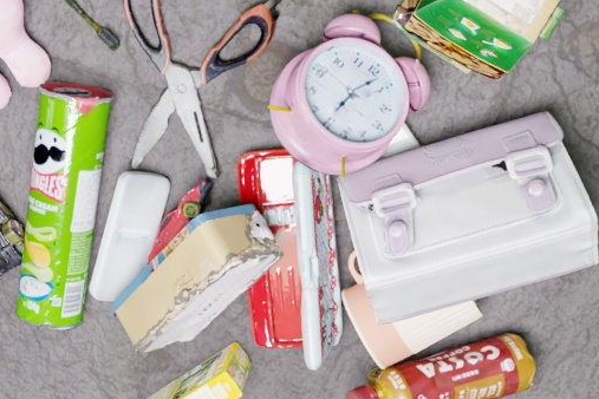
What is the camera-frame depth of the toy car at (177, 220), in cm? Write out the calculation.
Edges: (212, 178), (148, 256)
True span across the view ≈ 9.8 cm
Span in pixels = √((212 - 148)² + (256 - 178)²) = 101 px
Focal length ≈ 1080 px
Depth = focal length × true span / span in pixels = 1080 × 9.8 / 101 = 104.8 cm
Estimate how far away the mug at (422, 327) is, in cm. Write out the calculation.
Edges: (347, 260), (481, 316)
True span across the view ≈ 13.7 cm
Span in pixels = √((481 - 347)² + (316 - 260)²) = 145 px
Depth = focal length × true span / span in pixels = 1080 × 13.7 / 145 = 102.0 cm
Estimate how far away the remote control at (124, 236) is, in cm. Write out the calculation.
Edges: (146, 171), (109, 302)
True span across the view ≈ 13.5 cm
Span in pixels = √((146 - 109)² + (302 - 171)²) = 136 px
Depth = focal length × true span / span in pixels = 1080 × 13.5 / 136 = 107.2 cm
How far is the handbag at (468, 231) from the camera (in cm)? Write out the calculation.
Edges: (354, 254), (586, 188)
True span across the view ≈ 21.1 cm
Span in pixels = √((586 - 354)² + (254 - 188)²) = 241 px
Depth = focal length × true span / span in pixels = 1080 × 21.1 / 241 = 94.6 cm
